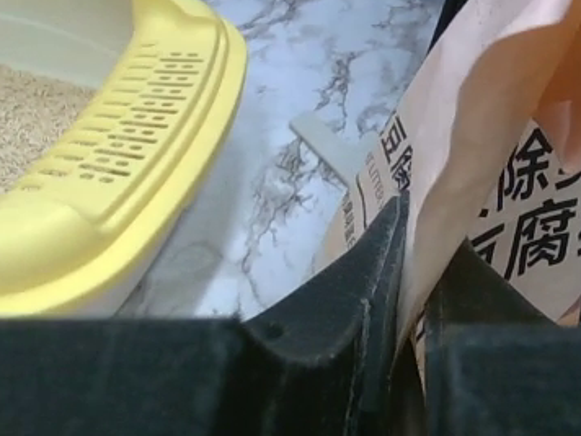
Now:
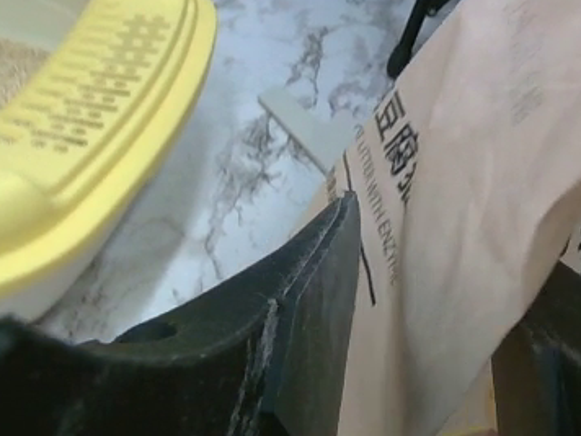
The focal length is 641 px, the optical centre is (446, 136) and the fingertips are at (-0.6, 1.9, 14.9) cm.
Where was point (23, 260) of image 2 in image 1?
[75, 284]
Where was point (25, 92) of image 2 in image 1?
[73, 129]
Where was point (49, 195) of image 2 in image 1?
[97, 223]
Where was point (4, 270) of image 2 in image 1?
[58, 293]
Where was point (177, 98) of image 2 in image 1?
[211, 128]
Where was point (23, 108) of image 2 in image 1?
[72, 144]
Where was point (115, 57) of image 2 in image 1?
[153, 93]
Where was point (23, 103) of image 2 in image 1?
[72, 139]
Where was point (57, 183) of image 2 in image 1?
[104, 212]
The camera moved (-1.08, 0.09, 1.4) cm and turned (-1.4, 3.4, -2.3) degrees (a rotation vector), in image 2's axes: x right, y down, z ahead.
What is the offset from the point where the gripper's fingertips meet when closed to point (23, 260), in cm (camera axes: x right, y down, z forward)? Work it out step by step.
Match in image 1: (75, 284)
Lens distortion: small
Without the rotation = (75, 284) rotated by (1.4, -3.4, 2.3) degrees = (19, 257)
Parallax in x = 19 - 23 = -4 px, too small to triangulate
Depth ≈ 23.7 cm
Right of the camera ≈ -15.9 cm
Down from the camera ≈ 4.6 cm
From the fingertips = (right, down, depth) - fingertips = (-15.9, 4.6, 23.7) - (-0.6, 1.9, 14.9) = (-15.3, 2.7, 8.8) cm
Between the fingers? no
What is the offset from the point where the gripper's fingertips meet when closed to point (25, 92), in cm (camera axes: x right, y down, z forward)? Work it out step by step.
Match in image 1: (73, 129)
Lens distortion: small
Without the rotation = (73, 129) rotated by (1.4, -3.4, 2.3) degrees = (21, 96)
Parallax in x = 21 - 25 = -4 px, too small to triangulate
Depth ≈ 29.9 cm
Right of the camera ≈ -19.9 cm
Down from the camera ≈ -2.1 cm
From the fingertips = (right, down, depth) - fingertips = (-19.9, -2.1, 29.9) - (-0.6, 1.9, 14.9) = (-19.3, -4.0, 15.0) cm
Between the fingers? no
